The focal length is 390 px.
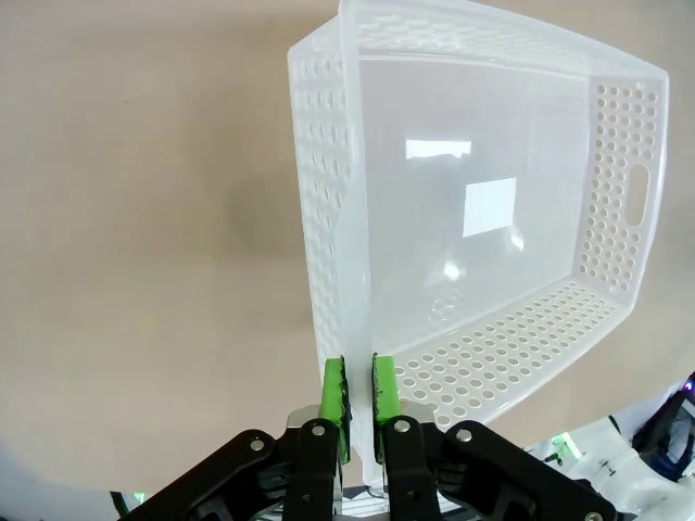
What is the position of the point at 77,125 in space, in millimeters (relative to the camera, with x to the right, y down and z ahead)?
(-173, -90, 200)

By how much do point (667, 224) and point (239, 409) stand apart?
498 mm

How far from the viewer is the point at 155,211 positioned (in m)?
0.236

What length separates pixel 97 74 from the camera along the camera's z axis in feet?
0.624

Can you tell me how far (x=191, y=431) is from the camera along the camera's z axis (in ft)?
1.048

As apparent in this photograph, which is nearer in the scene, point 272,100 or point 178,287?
point 272,100

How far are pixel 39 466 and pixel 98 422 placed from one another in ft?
0.478

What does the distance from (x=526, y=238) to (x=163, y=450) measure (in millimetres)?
374

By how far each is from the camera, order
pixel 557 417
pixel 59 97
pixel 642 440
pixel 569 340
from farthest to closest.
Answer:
pixel 642 440, pixel 557 417, pixel 569 340, pixel 59 97

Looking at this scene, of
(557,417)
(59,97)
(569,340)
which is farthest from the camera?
(557,417)

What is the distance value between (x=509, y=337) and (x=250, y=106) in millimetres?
231

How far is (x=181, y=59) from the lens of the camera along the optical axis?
0.659ft

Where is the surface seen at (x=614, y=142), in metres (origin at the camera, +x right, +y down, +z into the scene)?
(0.215, -0.099, 0.255)

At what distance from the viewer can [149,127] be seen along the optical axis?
214mm

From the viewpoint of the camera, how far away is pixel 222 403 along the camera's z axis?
31.2cm

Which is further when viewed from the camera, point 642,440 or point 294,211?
point 642,440

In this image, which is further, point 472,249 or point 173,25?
point 472,249

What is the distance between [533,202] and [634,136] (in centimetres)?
10.8

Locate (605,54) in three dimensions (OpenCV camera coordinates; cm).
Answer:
(14.6, -12.0, 16.6)

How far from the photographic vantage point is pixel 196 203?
0.241m

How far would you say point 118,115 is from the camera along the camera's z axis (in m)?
0.205

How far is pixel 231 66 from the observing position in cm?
21.0

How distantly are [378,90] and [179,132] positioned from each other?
0.124 metres
